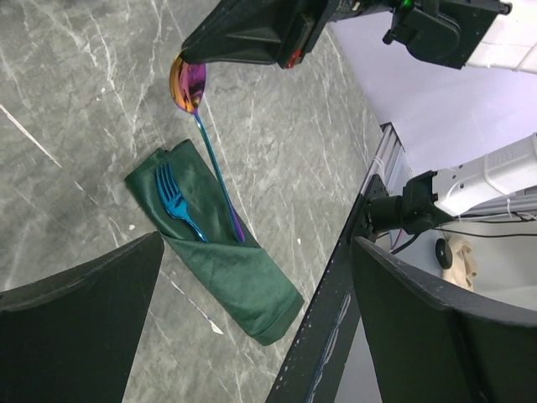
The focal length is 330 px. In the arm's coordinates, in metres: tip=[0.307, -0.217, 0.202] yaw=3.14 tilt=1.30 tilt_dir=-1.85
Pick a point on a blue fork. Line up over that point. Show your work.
Blue fork: at (174, 201)
Spot straight below the gripper: (104, 269)
Gap right in the picture ≈ 0.048 m
Gap up in the picture ≈ 0.067 m
Picture right, in the arm's axes = (cos(yaw), sin(yaw)) = (cos(3.14), sin(3.14)) = (-1.000, 0.002)
Picture up, in the arm's axes = (-sin(yaw), cos(yaw)) = (-0.002, -1.000)
Move = gap right × picture right + gap up × picture up = 0.048 × (-1.000, 0.002) + 0.067 × (-0.002, -1.000) = (-0.048, -0.067) m
Goal = tip + move = (0.307, -0.217) + (-0.048, -0.067) = (0.259, -0.284) m
Distance to move = √((-0.048)² + (-0.067)²) = 0.082 m
Lined up to begin with (within 0.02 m)? 0.082 ≥ 0.02, so no
